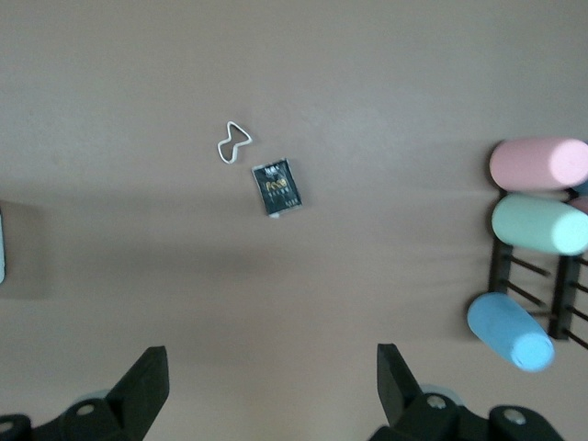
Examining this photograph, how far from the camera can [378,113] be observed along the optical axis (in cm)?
52.1

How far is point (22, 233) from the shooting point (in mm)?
560

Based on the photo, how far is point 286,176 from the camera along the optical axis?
0.511m

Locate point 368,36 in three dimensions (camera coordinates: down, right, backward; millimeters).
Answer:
(-265, 104, -504)

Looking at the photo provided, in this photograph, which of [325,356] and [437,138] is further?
[325,356]

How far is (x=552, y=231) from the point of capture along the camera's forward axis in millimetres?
428

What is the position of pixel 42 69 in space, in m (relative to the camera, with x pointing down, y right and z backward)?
(-0.226, -0.376, -0.522)

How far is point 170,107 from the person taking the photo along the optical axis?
527 mm

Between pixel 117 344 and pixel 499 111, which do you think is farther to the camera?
pixel 117 344

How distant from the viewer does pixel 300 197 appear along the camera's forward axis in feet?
1.782

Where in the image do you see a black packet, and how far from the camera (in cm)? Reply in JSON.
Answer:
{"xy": [277, 188], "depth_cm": 51.4}

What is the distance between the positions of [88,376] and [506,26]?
849 millimetres

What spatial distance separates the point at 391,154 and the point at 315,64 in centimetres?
17.2

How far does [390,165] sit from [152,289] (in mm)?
423

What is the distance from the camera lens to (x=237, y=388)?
594 mm

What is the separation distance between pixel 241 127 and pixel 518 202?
0.411m

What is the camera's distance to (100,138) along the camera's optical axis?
0.536 meters
